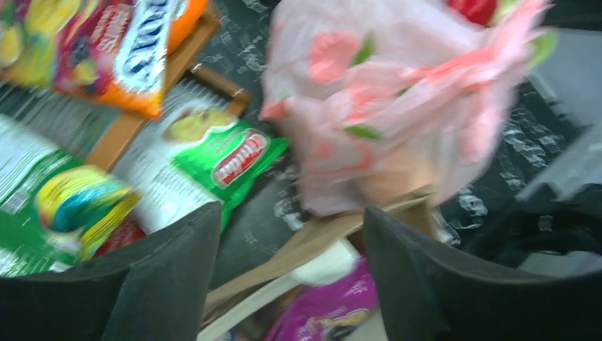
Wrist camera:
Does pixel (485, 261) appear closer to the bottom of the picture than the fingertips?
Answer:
Yes.
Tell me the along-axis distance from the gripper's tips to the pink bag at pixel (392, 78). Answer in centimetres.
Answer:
12.0 centimetres.
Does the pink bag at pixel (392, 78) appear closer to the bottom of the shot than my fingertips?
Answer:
No.
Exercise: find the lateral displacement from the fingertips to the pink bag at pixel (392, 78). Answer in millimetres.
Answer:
75 millimetres right.
